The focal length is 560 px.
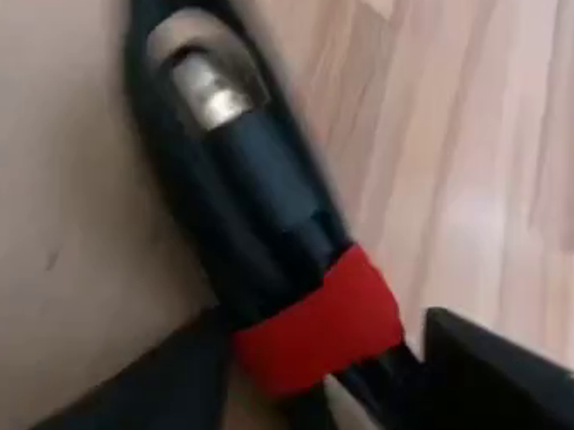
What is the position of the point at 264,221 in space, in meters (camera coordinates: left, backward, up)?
(0.004, -0.090, -0.001)

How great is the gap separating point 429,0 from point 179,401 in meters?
0.138

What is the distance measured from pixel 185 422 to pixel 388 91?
103mm

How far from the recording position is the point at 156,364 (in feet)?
0.251

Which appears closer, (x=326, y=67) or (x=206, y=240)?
(x=206, y=240)

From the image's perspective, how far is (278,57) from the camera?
12.7 cm

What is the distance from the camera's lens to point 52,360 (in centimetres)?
9.0

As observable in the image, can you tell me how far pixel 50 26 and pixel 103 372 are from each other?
0.204 feet

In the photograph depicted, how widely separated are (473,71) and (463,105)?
0.013m

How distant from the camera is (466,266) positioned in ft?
0.499

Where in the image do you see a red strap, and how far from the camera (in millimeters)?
(317, 319), 90 millimeters

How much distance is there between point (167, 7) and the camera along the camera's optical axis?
0.095 meters

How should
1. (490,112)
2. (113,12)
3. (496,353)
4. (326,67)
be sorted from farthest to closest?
(490,112), (326,67), (113,12), (496,353)

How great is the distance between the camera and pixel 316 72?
133 millimetres

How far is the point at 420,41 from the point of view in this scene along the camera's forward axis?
0.157 meters

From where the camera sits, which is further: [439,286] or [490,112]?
[490,112]

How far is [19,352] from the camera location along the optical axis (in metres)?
0.088

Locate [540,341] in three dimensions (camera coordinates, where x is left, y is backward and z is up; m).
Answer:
(-0.076, -0.165, -0.038)
